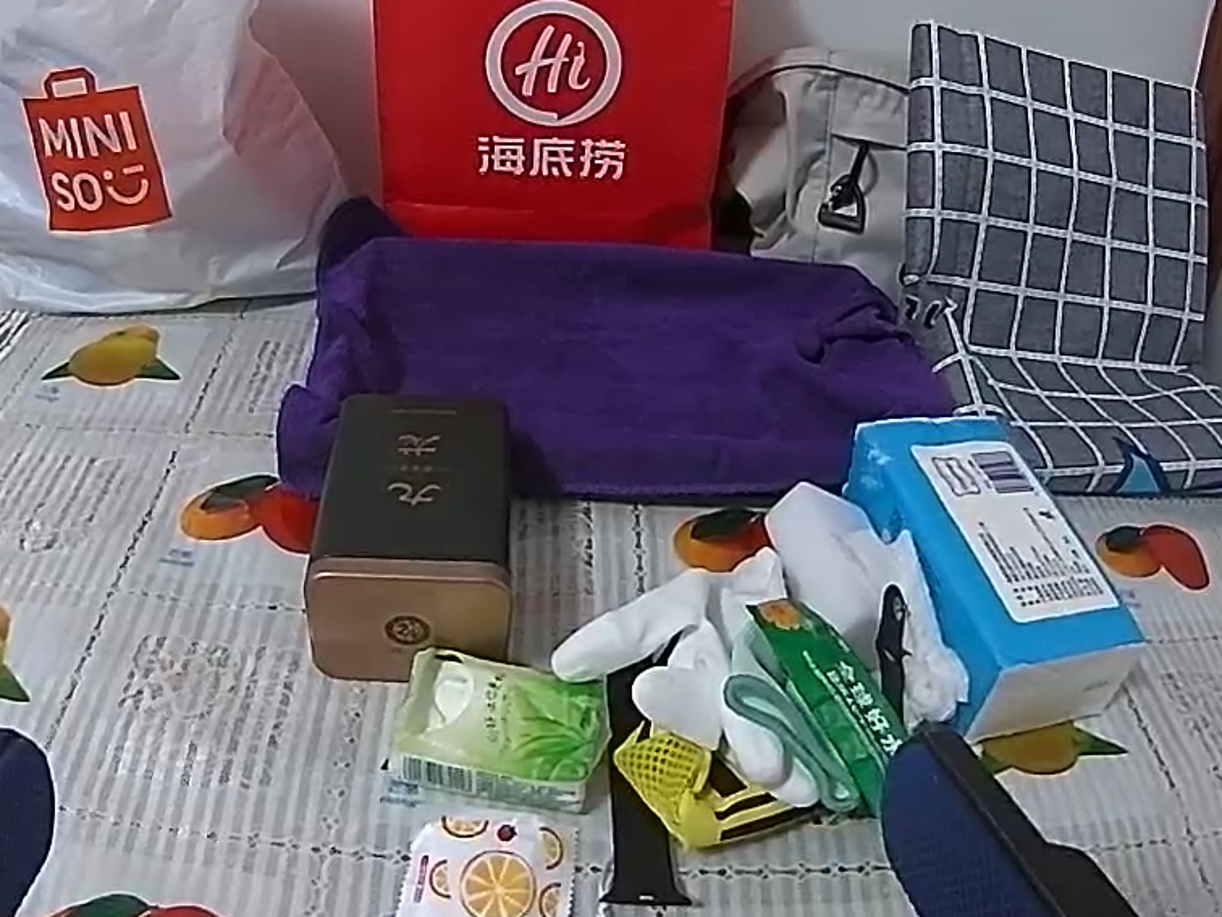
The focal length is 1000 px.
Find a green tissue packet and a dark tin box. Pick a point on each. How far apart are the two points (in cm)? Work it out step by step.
Green tissue packet: pixel (497, 731), depth ≈ 36.0 cm
Dark tin box: pixel (416, 537), depth ≈ 39.0 cm
Gap across the image ≈ 7.7 cm
Depth gap = 39.0 - 36.0 = 3.0 cm
Straight-line distance = √(gap across the image² + depth gap²) = √(7.7² + 3.0²) = 8.3 cm
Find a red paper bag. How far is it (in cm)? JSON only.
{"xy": [553, 60], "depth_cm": 58.7}
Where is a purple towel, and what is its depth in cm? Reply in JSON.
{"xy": [618, 367], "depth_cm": 59.1}
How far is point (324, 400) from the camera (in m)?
0.49
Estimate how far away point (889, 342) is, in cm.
57.1
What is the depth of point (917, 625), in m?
0.39
